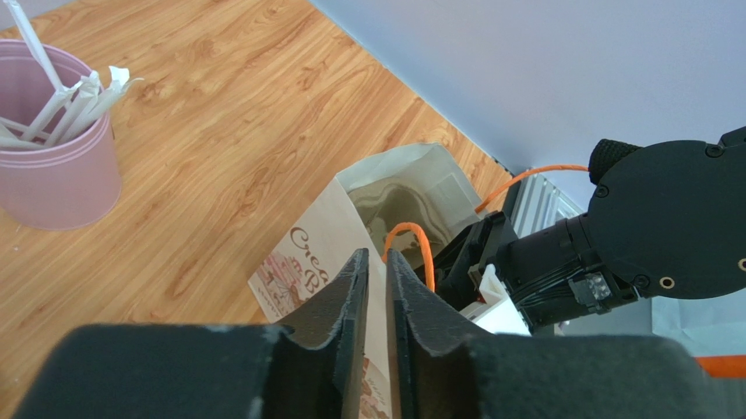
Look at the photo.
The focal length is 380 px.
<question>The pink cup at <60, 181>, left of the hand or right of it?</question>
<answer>Pretty sure it's left.</answer>
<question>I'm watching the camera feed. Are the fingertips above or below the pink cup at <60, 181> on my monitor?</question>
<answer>In the image, the fingertips are below the pink cup at <60, 181>.</answer>
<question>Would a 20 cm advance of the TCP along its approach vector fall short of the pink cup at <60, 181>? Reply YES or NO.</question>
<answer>NO</answer>
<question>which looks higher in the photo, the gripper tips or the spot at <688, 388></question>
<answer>In the photo, the gripper tips appear higher than the spot at <688, 388>.</answer>
